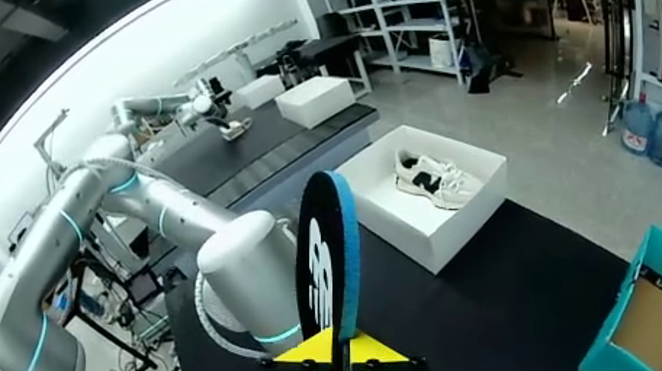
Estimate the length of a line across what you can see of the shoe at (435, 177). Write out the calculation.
Physical size ~ 10.5 cm
Opposite edges: (427, 196), (442, 161)
Size in the image = sqrt((442 - 427)**2 + (196 - 161)**2) = 38 px
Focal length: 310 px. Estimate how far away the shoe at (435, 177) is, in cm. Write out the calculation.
Depth = focal length * physical size / size in the image = 310 * 10.5 / 38 = 85.7 cm
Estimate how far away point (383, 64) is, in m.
4.149
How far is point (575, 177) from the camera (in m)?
1.655
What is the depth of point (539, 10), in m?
3.486
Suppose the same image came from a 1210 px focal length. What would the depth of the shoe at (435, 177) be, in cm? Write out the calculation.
Depth = focal length * physical size / size in the image = 1210 * 10.5 / 38 = 334.3 cm
